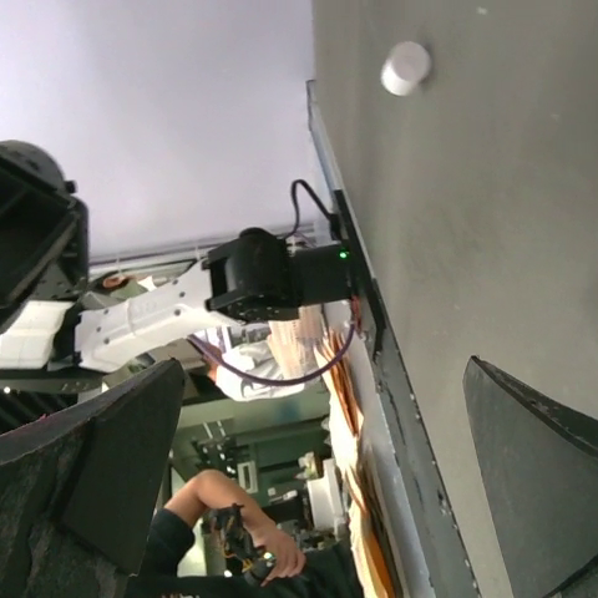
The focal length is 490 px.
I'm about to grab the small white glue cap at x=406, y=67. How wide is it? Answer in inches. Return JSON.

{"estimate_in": 1.1}

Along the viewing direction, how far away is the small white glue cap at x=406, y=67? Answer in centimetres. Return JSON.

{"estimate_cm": 24.5}

